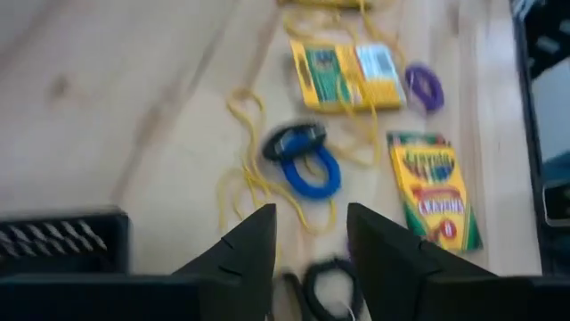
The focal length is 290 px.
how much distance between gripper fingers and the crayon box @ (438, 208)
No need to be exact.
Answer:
19 centimetres, roughly.
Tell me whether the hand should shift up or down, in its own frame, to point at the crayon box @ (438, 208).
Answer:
Shift down.
